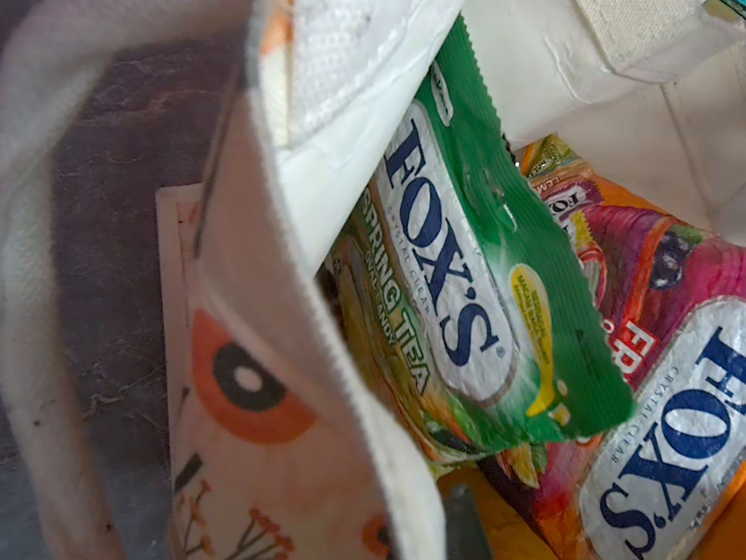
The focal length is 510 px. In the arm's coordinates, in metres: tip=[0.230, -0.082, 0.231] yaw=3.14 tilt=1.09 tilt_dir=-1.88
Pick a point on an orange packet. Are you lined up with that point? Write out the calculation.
Orange packet: pixel (692, 441)
Where the gripper would land if lowered straight down: (211, 544)
Error right in the picture ≈ 0.105 m
Error up in the picture ≈ 0.023 m
Picture right, in the arm's axes = (cos(yaw), sin(yaw)) = (cos(3.14), sin(3.14)) = (-1.000, 0.002)
Picture up, in the arm's axes = (-sin(yaw), cos(yaw)) = (-0.002, -1.000)
Move = error right × picture right + error up × picture up = 0.105 × (-1.000, 0.002) + 0.023 × (-0.002, -1.000) = (-0.105, -0.023) m
Target = tip + move = (0.230, -0.082) + (-0.105, -0.023) = (0.125, -0.105) m
Distance to move = √((-0.105)² + (-0.023)²) = 0.107 m
Lined up (within 0.02 m)? 0.107 ≥ 0.02, so no
